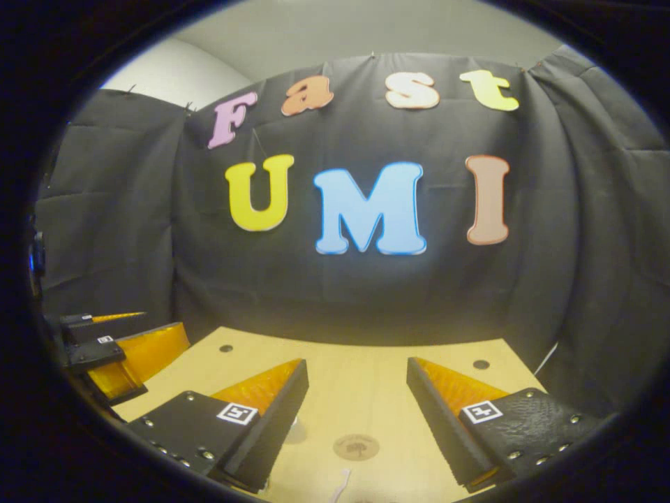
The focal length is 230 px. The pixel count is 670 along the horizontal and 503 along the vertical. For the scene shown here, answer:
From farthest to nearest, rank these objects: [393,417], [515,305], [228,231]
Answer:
1. [228,231]
2. [515,305]
3. [393,417]

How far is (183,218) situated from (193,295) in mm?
346

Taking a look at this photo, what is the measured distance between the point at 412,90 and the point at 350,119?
0.206 m

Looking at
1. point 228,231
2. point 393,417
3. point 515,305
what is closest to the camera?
point 393,417

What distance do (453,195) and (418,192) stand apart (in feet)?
0.302

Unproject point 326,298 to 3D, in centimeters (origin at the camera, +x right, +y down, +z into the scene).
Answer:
(-2.5, 15.5, 63.6)

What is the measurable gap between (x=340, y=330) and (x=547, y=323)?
0.673 meters

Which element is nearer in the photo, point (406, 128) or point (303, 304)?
point (406, 128)

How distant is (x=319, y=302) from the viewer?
0.645m

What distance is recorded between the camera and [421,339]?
0.576 metres

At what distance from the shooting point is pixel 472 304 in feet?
1.679

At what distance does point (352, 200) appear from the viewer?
0.559 m

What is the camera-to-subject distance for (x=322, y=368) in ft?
1.661

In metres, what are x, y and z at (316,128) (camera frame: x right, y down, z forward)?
(-0.064, -0.398, 0.552)

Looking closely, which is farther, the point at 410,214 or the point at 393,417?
the point at 410,214

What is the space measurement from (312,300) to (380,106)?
66.3 cm

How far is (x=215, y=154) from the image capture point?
66.8cm

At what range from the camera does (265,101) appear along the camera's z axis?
579 millimetres

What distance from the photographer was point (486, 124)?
404 mm

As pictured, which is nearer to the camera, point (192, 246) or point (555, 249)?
point (555, 249)

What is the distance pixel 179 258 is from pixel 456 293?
3.317 feet

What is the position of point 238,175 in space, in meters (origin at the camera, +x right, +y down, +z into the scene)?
(-0.326, -0.285, 0.654)

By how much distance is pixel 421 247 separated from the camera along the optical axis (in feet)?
1.738
